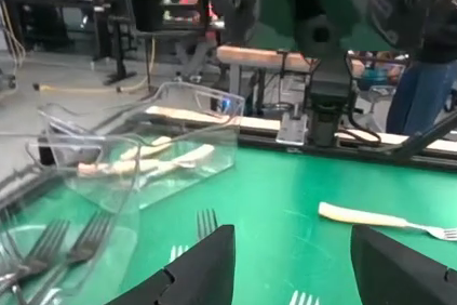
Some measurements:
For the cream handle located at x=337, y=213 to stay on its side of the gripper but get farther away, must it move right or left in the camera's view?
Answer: Right
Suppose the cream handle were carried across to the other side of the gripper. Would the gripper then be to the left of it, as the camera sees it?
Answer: No
